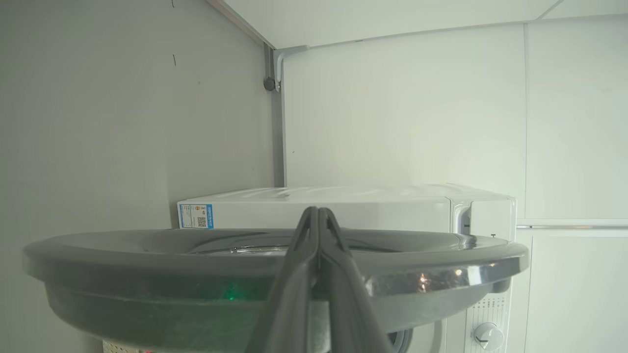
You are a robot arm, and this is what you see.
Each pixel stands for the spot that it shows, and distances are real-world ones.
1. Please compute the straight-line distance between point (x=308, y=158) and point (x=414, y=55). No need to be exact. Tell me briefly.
Estimated: 55cm.
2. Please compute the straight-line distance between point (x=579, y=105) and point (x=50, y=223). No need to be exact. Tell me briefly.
Estimated: 141cm.
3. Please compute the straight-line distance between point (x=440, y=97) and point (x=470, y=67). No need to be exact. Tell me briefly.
Estimated: 14cm.
